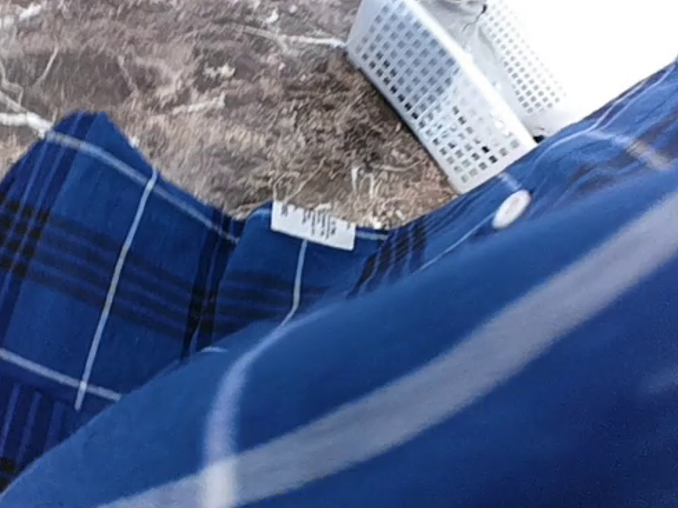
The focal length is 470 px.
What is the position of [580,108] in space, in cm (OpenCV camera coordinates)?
(33.6, -20.4, 58.1)

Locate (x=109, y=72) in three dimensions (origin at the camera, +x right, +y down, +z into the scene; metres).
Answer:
(-0.152, -0.123, 0.276)

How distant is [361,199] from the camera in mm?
358

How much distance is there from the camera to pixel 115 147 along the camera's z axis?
23.8 centimetres

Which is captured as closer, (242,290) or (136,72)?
(242,290)

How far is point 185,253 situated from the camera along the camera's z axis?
24.7cm

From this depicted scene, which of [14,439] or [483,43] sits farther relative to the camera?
[483,43]

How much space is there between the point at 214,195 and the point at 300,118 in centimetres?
11.3

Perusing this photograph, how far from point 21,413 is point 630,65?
2.512 ft

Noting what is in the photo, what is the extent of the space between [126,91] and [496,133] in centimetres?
27.9

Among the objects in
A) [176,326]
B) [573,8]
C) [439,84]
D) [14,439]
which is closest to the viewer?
[14,439]

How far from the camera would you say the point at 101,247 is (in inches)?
8.50

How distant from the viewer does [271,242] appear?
0.276 meters

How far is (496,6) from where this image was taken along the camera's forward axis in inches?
22.82

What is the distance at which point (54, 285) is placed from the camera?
0.196 m

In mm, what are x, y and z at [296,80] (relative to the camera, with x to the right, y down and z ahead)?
(-35, -145, 378)

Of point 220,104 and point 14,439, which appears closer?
point 14,439

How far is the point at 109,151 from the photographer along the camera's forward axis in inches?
9.23

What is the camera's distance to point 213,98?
1.042ft

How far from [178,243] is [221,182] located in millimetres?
62

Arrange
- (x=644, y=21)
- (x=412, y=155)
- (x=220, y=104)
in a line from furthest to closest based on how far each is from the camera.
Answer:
(x=644, y=21), (x=412, y=155), (x=220, y=104)

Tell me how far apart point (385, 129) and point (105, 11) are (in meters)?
0.258

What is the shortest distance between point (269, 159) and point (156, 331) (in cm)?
15.1
